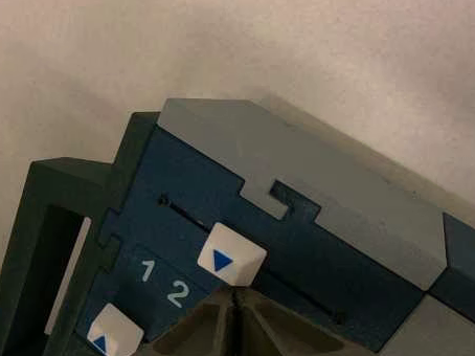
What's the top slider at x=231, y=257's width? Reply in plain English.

The top slider at x=231, y=257 is approximately 0.020 m in width.

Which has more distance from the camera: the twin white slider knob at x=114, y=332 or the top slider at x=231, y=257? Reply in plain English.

Of the top slider at x=231, y=257 and the twin white slider knob at x=114, y=332, the one farther from the camera is the twin white slider knob.

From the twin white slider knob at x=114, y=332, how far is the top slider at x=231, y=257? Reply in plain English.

The actual distance between the twin white slider knob at x=114, y=332 and the top slider at x=231, y=257 is close to 0.062 m.

